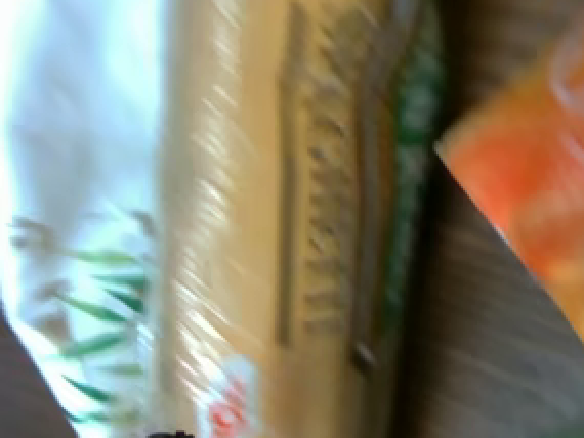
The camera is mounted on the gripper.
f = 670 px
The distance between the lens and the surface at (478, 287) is 143 millimeters.
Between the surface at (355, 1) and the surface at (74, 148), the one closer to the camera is the surface at (355, 1).
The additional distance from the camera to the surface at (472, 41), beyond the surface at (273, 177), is 25 millimeters.
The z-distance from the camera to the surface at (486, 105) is 100 millimeters.
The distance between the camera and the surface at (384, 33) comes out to 100 millimeters.
